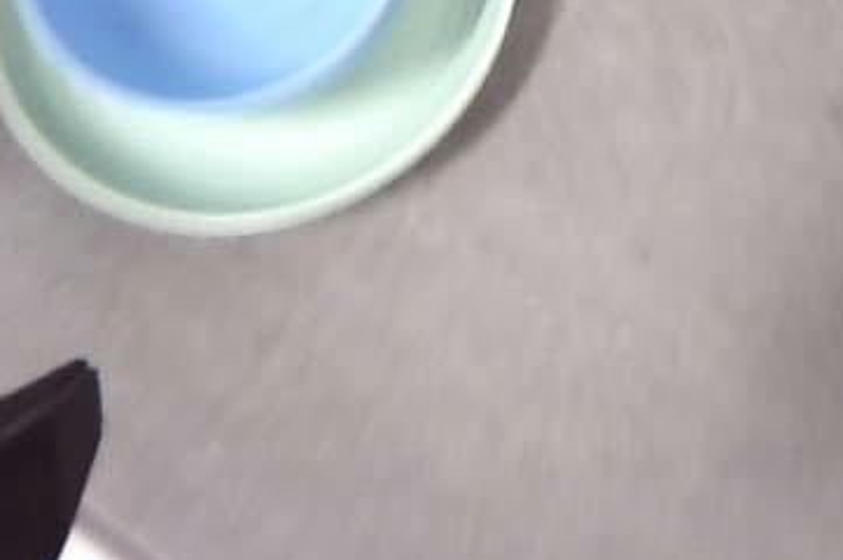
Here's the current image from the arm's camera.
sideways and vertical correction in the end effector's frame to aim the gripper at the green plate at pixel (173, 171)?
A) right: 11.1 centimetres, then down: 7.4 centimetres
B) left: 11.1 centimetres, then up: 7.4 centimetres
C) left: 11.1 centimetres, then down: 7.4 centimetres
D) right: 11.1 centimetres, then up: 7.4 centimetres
C
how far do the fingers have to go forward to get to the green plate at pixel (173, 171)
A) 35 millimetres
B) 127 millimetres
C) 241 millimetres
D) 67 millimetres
C
